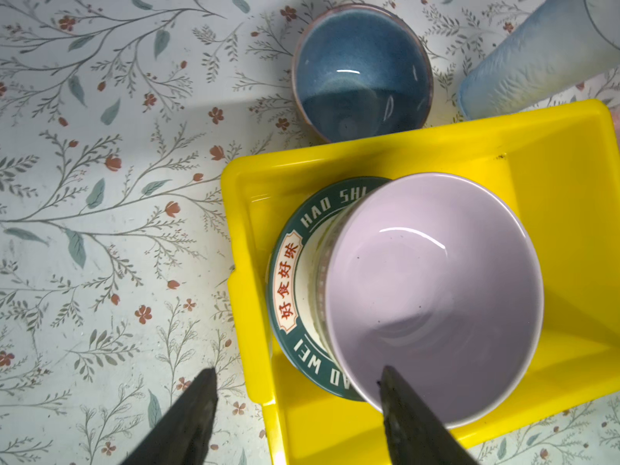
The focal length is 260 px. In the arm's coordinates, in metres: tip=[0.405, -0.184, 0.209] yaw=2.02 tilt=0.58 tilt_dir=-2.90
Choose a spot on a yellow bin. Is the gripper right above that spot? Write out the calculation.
Yellow bin: at (568, 225)
Going straight down, the gripper lands at: (271, 309)
Error right in the image ≈ 0.321 m
Error up in the image ≈ 0.076 m
Image right, in the arm's axes = (cos(yaw), sin(yaw)) = (cos(2.02), sin(2.02)) = (-0.434, 0.901)
Image up, in the arm's axes = (-sin(yaw), cos(yaw)) = (-0.901, -0.434)
Move = error right * image right + error up * image up = 0.321 * (-0.434, 0.901) + 0.076 * (-0.901, -0.434) = (-0.208, 0.256) m
Goal = tip + move = (0.405, -0.184) + (-0.208, 0.256) = (0.197, 0.072) m
Length of the move = sqrt((-0.208)^2 + 0.256^2) = 0.330 m
Lined up (within 0.02 m)? 0.330 >= 0.02, so no
